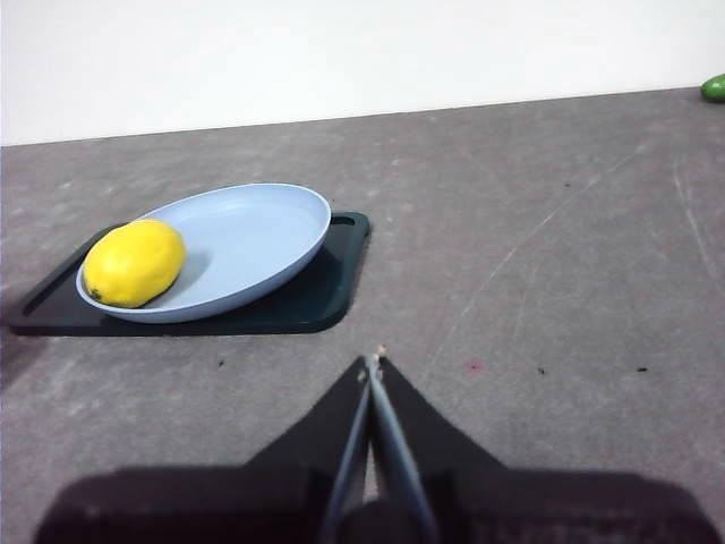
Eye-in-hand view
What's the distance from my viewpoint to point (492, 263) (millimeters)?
389
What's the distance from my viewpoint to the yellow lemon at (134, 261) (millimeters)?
355
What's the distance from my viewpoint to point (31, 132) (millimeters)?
856
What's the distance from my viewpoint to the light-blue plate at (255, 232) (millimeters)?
449
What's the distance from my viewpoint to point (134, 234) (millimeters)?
369
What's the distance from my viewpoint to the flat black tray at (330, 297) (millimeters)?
367
